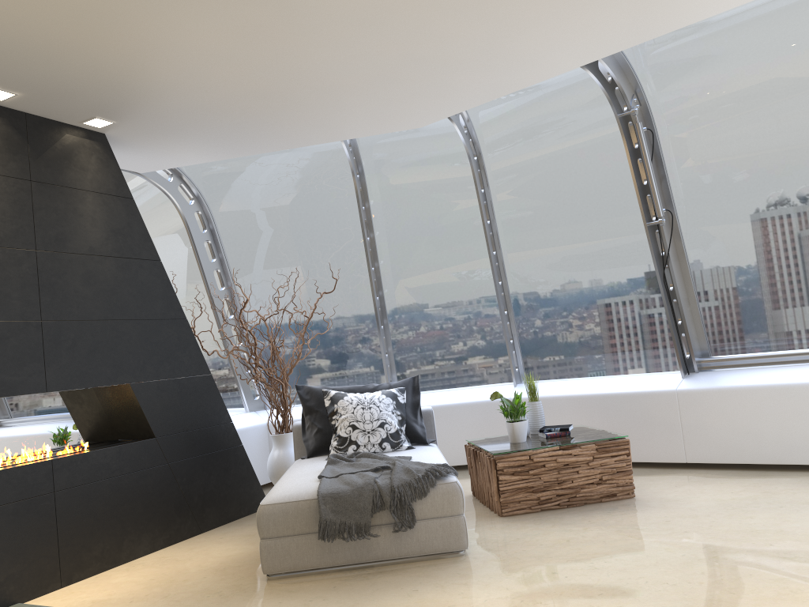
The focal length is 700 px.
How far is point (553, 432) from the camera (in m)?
5.168
